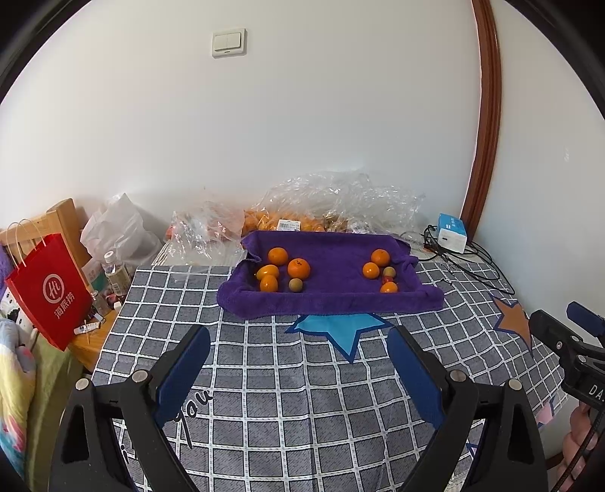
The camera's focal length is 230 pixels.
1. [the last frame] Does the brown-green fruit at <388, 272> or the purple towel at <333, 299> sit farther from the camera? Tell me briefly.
The brown-green fruit, it's more distant.
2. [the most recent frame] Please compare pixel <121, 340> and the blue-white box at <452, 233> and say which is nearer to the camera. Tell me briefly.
Pixel <121, 340>, by the look of it.
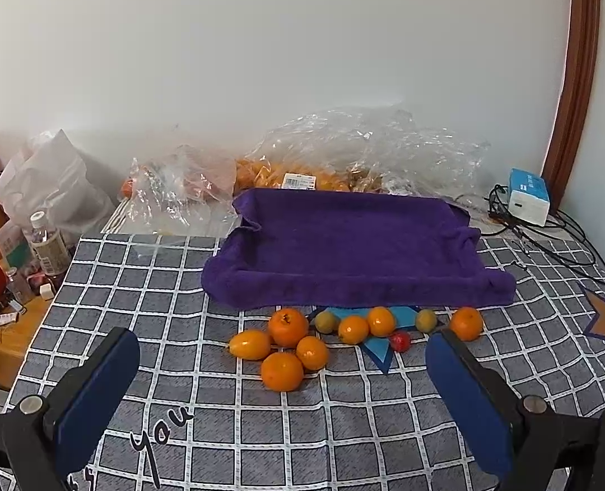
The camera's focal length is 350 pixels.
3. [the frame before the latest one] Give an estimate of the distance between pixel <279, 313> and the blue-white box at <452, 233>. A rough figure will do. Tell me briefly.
Straight line: 0.52 m.
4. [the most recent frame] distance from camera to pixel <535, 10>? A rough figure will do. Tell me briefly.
The depth is 0.49 m.
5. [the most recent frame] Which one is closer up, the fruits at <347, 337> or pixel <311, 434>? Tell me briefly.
Should be pixel <311, 434>.
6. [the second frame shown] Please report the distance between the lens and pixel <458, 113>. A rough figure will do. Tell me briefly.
About 0.64 m from the camera.
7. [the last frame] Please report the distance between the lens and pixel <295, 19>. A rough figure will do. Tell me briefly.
0.53 m, roughly.
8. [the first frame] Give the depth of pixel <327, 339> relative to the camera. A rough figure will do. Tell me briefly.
Maybe 0.34 m.
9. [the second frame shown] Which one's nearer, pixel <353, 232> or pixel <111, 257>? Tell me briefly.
The nearer one is pixel <111, 257>.
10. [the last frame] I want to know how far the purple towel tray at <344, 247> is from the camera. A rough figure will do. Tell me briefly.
Maybe 0.49 m.
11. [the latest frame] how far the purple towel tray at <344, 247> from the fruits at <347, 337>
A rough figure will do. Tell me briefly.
Best guess: 0.17 m.
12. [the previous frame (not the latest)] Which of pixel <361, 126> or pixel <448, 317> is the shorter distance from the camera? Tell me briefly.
Going with pixel <448, 317>.
